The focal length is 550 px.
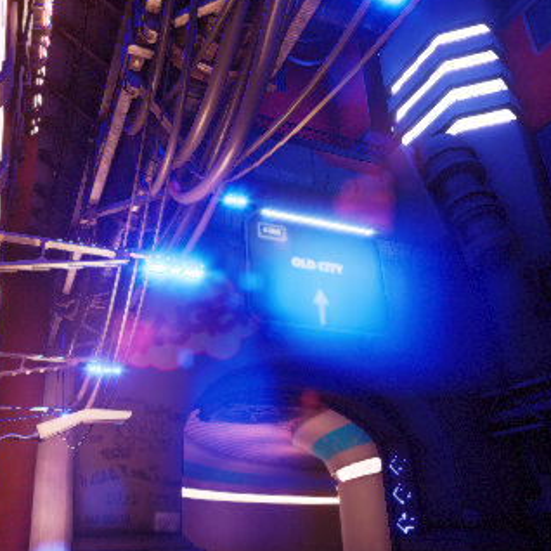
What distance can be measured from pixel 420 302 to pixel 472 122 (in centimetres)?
1424

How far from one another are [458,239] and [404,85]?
1759cm

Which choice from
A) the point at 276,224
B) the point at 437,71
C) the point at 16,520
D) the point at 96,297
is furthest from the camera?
the point at 437,71

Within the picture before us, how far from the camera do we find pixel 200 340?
933 inches

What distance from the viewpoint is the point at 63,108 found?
1486cm

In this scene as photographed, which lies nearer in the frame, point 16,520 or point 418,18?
point 16,520

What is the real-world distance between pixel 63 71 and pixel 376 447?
2551 cm

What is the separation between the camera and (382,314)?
27888 millimetres

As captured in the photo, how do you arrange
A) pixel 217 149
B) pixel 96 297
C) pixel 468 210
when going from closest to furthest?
1. pixel 217 149
2. pixel 96 297
3. pixel 468 210

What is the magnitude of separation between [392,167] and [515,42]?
1215cm

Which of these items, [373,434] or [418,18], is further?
[418,18]

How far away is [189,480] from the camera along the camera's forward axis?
163 ft

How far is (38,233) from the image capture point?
20757mm

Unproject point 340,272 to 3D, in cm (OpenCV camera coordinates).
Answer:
(312, -12, 2781)

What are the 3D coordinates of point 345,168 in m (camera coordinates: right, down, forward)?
(4.23, -6.60, 34.94)

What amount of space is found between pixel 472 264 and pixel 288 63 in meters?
28.7

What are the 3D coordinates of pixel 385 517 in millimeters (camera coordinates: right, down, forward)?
(6053, 13570, 31599)

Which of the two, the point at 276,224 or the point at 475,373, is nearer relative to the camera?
the point at 276,224

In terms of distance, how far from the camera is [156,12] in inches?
286

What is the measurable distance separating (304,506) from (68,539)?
2174 inches

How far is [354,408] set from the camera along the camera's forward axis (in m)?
30.6

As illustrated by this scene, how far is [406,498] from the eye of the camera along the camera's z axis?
2920 cm

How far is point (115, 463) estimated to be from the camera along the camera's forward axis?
66.2 ft
